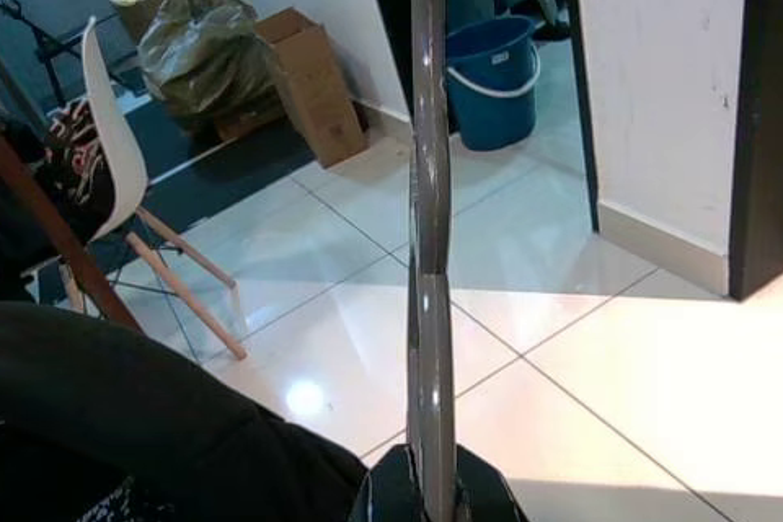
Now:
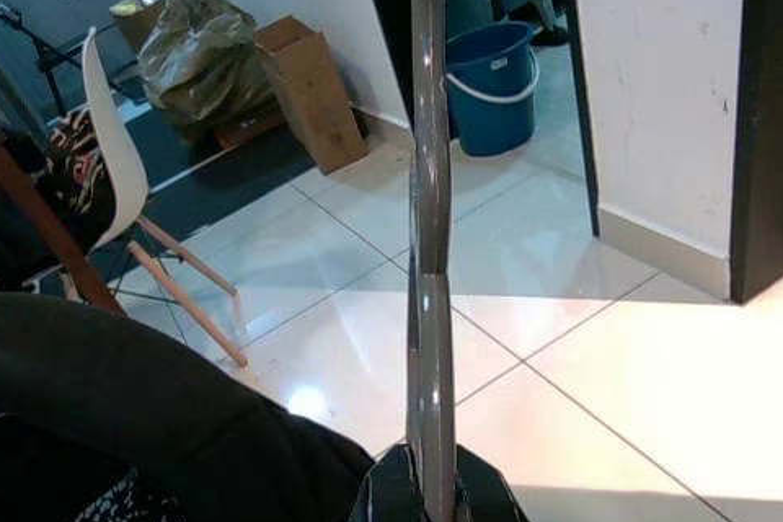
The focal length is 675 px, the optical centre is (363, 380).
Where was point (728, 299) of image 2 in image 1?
[727, 295]
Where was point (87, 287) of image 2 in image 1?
[86, 279]
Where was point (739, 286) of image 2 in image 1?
[738, 282]
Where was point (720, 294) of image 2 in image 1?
[718, 290]
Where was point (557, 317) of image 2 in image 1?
[555, 312]
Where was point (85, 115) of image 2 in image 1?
[85, 105]
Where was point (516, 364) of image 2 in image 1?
[514, 359]
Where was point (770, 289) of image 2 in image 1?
[769, 286]
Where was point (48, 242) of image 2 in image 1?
[46, 232]
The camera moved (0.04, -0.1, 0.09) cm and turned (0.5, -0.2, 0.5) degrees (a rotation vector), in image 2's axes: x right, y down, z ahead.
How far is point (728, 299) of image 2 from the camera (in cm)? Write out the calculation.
In image 1: (727, 295)
Lens distortion: small
Without the rotation = (727, 295) rotated by (-0.5, 0.2, -0.5) degrees = (729, 298)
Parallax in x = 729 - 728 = 1 px, too small to triangulate
Depth ≈ 122.5 cm
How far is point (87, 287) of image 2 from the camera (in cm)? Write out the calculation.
In image 1: (86, 279)
Lens distortion: small
Without the rotation = (86, 279) rotated by (-0.5, 0.2, -0.5) degrees = (88, 288)
Parallax in x = 88 - 87 = 1 px, too small to triangulate
Depth ≈ 132.2 cm
